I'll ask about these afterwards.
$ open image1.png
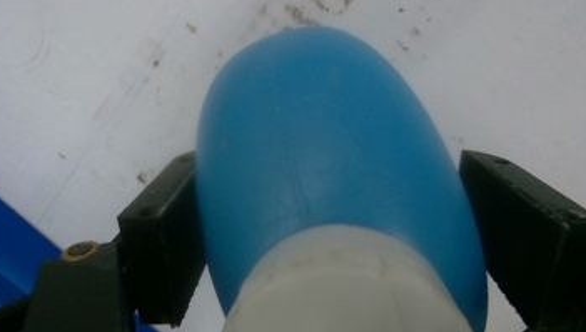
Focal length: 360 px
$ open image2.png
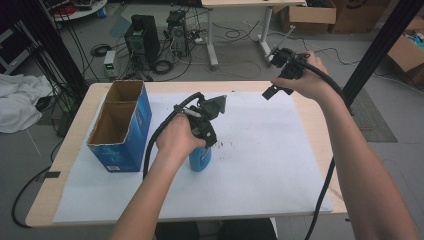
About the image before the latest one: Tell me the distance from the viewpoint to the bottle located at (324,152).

49 mm

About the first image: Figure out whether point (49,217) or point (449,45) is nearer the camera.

point (449,45)

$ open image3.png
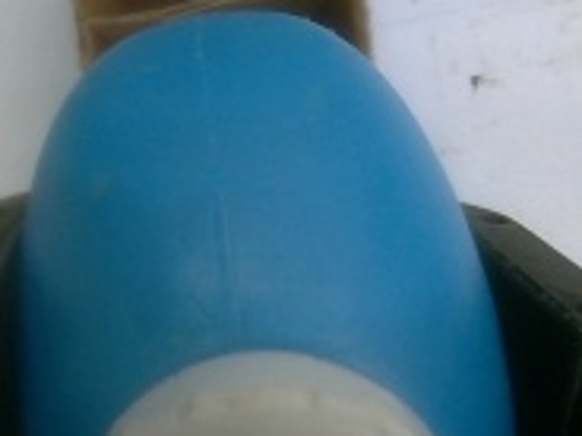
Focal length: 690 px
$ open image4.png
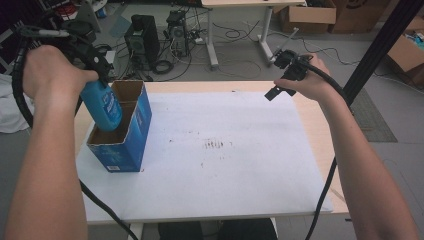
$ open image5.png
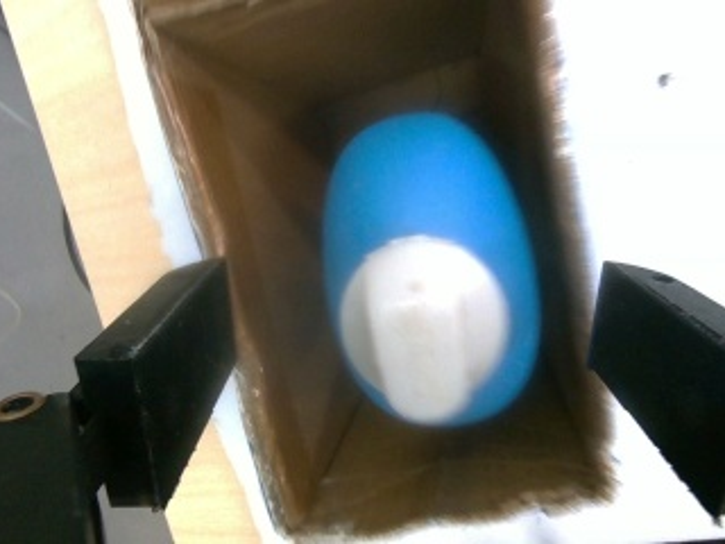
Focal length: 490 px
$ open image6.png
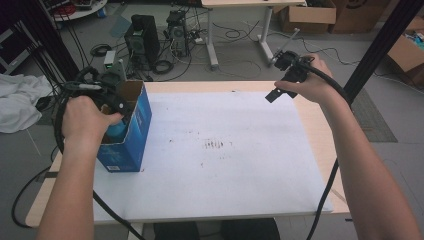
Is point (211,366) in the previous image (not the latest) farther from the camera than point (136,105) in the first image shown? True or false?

false

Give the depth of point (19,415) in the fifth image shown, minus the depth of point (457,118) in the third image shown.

-343 mm

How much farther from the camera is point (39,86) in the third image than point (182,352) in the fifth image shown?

314 mm

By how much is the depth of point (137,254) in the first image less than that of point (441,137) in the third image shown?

337 mm

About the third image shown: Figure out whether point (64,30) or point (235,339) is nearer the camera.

point (235,339)

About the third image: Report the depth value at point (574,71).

408 mm

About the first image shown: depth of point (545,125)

205 mm

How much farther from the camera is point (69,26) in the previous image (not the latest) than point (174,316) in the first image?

247 mm

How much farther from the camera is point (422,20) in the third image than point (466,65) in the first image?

198 mm

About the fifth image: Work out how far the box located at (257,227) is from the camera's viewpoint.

165 mm

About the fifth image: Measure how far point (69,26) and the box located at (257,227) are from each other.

268 mm

